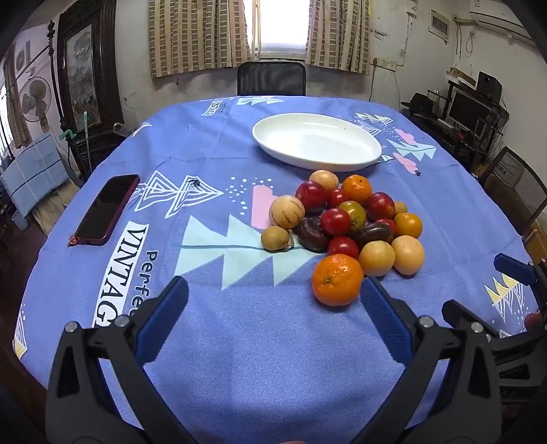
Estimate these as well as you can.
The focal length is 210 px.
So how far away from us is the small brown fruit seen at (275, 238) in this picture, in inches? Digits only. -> 8.3
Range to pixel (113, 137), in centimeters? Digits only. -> 108.5
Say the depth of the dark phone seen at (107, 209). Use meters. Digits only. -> 0.255
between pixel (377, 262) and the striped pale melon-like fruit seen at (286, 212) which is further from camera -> striped pale melon-like fruit seen at (286, 212)
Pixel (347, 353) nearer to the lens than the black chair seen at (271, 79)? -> yes
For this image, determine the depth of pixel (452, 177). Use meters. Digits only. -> 0.342
